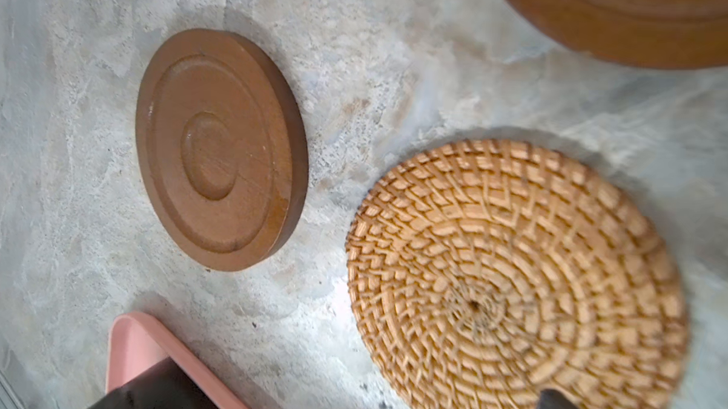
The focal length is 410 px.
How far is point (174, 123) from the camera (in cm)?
20.8
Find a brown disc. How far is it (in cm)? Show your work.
Pixel: (513, 280)
Edges: (360, 333), (672, 259)
Apparent size = √((672 - 360)² + (333 - 259)²) = 321 px
True size ≈ 10.7 cm
Distance from the camera = focal length · true size / apparent size = 410 · 10.7 / 321 = 13.7 cm
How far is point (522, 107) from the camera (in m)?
0.13
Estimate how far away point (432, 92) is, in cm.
14.1
